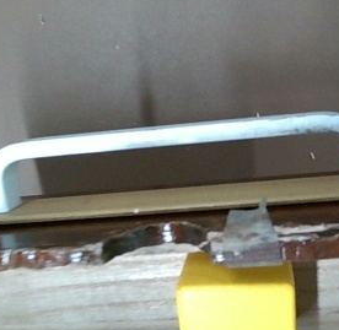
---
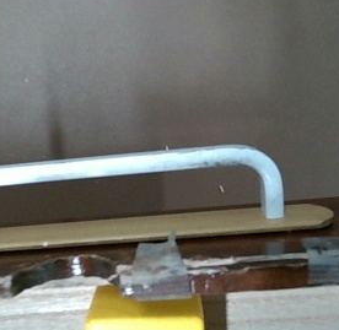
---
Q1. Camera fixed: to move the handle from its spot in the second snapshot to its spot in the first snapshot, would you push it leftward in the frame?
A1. No

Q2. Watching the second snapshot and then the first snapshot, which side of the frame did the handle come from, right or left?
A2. Left

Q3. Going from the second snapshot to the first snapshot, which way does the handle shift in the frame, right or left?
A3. Right

